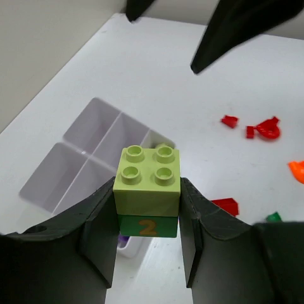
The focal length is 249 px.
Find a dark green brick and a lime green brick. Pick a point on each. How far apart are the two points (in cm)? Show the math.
Dark green brick: pixel (147, 227), depth: about 13.1 cm
Lime green brick: pixel (147, 180), depth: about 11.9 cm
Difference in the image plane: about 2.6 cm
Depth difference = 13.1 - 11.9 = 1.2 cm
Total distance = sqrt(difference in the image plane^2 + depth difference^2) = sqrt(2.6^2 + 1.2^2) = 2.9 cm
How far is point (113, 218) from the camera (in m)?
0.120
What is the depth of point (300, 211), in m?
0.401
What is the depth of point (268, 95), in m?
0.546
